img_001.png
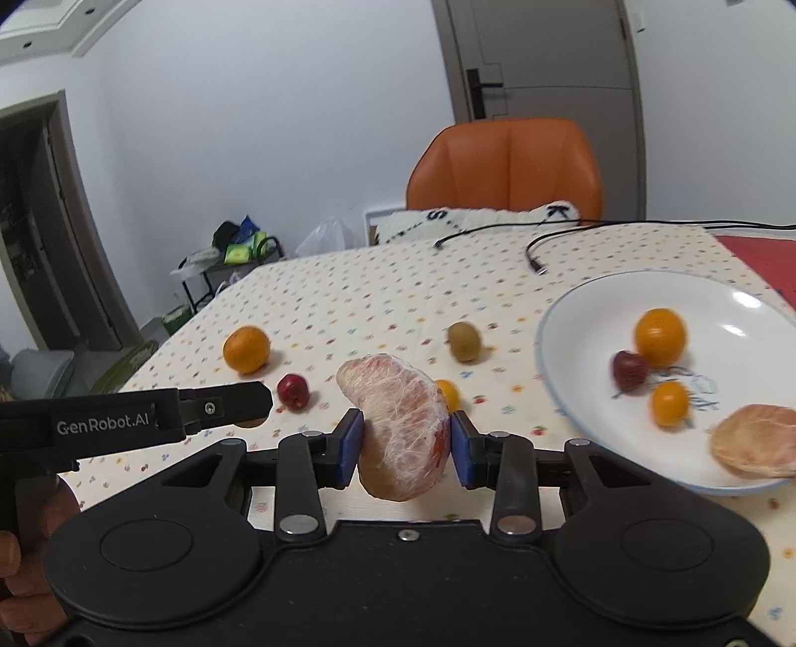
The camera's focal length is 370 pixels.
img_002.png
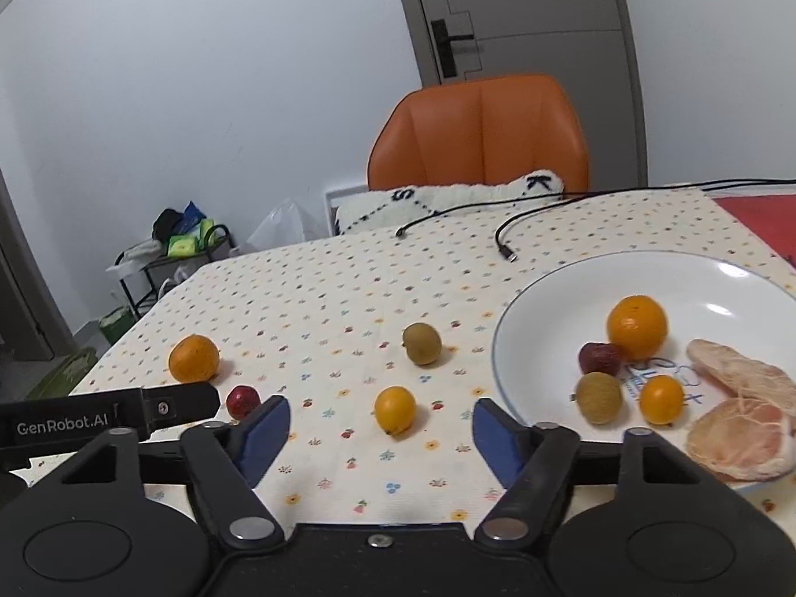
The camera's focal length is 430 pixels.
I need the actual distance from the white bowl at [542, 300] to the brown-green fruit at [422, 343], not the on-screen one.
0.083 meters
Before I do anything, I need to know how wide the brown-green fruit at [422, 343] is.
0.025 meters
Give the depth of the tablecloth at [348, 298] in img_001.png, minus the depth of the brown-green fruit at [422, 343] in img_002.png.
0.121 meters
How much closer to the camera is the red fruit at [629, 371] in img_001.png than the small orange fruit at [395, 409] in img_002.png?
0.043 meters
